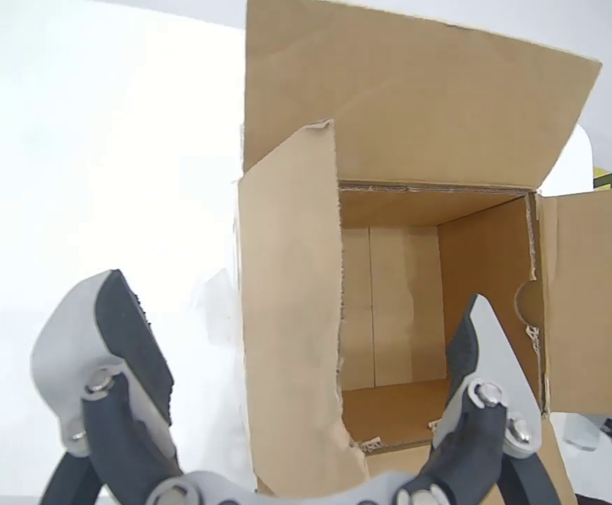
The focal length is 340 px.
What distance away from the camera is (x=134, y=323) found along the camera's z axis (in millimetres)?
101

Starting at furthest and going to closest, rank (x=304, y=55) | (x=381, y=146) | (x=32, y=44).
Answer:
1. (x=32, y=44)
2. (x=381, y=146)
3. (x=304, y=55)

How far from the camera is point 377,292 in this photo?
0.463 m

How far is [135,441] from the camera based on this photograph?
6.6 cm

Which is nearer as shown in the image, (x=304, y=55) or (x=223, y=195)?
(x=304, y=55)

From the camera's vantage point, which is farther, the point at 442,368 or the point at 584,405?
the point at 442,368

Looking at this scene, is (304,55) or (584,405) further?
(584,405)

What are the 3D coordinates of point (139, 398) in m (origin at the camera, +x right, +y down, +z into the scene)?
(-0.042, 0.036, 0.079)

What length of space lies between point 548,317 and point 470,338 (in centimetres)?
31.2

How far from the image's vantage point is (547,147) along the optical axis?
33.1cm

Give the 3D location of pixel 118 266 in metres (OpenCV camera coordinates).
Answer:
(-0.223, 0.016, 0.388)

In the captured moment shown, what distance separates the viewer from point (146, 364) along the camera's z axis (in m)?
0.093

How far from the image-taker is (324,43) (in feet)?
0.769

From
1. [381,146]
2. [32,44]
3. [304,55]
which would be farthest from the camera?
[32,44]

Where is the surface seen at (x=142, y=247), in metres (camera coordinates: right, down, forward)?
(-0.197, -0.006, 0.398)

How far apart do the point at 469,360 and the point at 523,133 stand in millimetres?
309

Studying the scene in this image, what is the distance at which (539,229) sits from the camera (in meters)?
0.343

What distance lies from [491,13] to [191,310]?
1.905 meters

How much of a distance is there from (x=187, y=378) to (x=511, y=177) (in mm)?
420

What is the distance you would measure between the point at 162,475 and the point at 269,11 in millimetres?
245

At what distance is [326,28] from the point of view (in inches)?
9.04

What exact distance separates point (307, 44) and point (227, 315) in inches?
11.79

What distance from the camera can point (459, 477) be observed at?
6.1 centimetres
